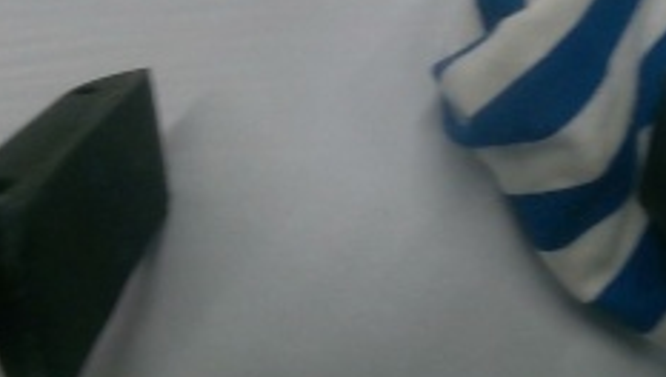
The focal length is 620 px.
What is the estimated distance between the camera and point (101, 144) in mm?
78

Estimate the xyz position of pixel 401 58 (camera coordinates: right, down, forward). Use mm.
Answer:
(12, -23, 110)

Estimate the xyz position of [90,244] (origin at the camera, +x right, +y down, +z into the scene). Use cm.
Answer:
(-2.9, 0.7, 7.5)

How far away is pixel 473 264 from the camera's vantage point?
0.325ft

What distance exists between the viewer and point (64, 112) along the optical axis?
0.081 metres

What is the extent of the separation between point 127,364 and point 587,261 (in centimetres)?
7.1

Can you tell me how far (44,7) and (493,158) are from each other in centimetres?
8.4

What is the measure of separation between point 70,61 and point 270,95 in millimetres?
35

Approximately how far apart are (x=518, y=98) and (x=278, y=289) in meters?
0.046

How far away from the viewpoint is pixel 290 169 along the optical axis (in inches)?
4.09

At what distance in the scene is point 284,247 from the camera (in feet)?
0.327

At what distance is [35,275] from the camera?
0.066 metres

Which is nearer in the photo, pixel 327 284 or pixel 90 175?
pixel 90 175

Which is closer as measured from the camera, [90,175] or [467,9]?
[90,175]

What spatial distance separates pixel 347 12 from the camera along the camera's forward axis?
0.371 feet

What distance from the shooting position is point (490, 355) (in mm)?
95

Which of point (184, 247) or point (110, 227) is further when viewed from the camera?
point (184, 247)

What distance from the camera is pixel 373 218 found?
0.101m

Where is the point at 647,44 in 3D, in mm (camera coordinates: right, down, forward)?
(51, -23, 96)

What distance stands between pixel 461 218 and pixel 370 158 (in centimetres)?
1.8
